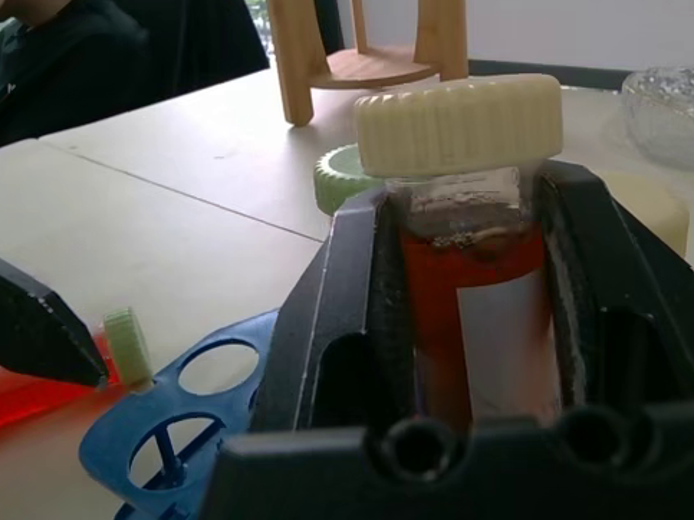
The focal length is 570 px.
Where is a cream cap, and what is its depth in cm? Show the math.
Position in the image: (479, 124)
Edge pixels: (358, 140), (561, 112)
Size in the image = sqrt((561 - 358)^2 + (140 - 112)^2) = 205 px
True size ≈ 3.0 cm
Distance = focal length * true size / size in the image = 570 * 3.0 / 205 = 8.3 cm
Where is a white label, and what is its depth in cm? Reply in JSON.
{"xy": [507, 319], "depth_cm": 8.7}
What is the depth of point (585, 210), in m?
0.08
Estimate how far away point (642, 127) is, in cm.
46.0
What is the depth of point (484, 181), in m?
0.09
